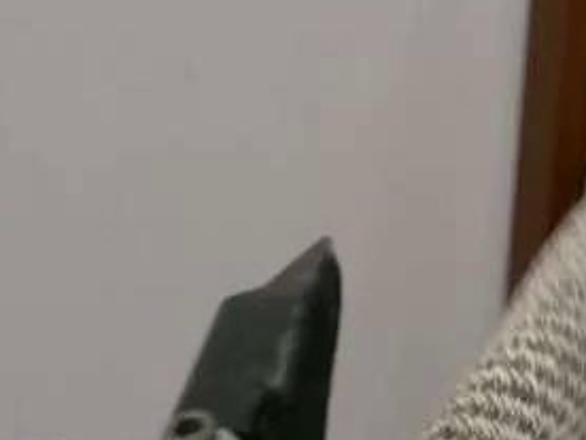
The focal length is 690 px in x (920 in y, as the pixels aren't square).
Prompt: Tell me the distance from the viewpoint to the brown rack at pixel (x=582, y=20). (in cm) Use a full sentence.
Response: The estimated depth of the brown rack at pixel (x=582, y=20) from the camera is 28.5cm.

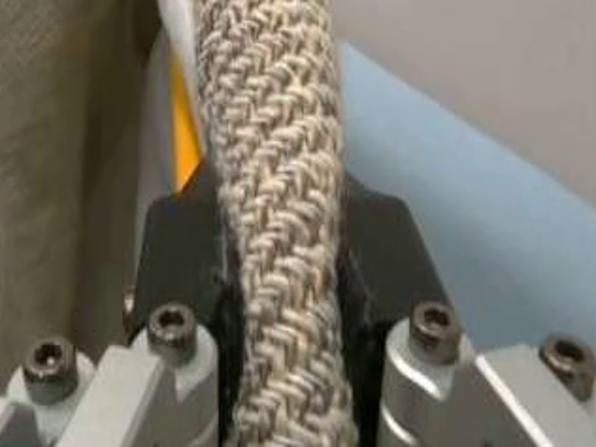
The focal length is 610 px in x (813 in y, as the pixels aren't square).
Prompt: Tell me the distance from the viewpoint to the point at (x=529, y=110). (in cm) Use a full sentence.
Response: The estimated depth of the point at (x=529, y=110) from the camera is 67.7cm.

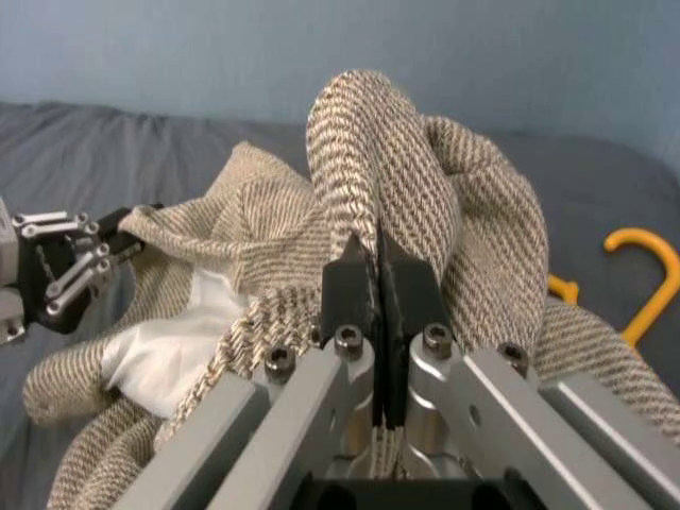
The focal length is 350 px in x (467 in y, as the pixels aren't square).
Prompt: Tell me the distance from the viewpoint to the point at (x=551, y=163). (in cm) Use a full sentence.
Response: The estimated depth of the point at (x=551, y=163) from the camera is 45.8cm.

